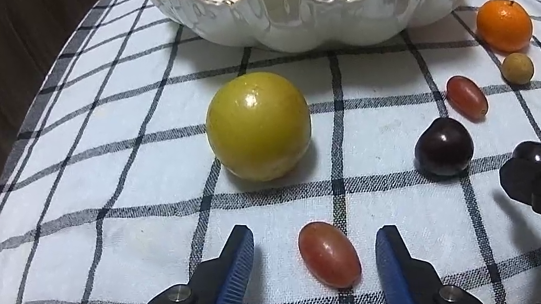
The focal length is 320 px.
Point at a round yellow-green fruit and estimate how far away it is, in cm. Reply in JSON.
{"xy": [258, 122], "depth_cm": 12.3}
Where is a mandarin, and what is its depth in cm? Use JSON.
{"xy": [505, 25], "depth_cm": 18.7}
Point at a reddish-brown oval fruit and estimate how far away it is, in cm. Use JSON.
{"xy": [327, 252], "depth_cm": 11.3}
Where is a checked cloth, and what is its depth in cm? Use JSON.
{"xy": [113, 200], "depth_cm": 15.0}
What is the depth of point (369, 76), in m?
0.197
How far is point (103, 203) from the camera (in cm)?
14.8
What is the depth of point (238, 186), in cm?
15.1
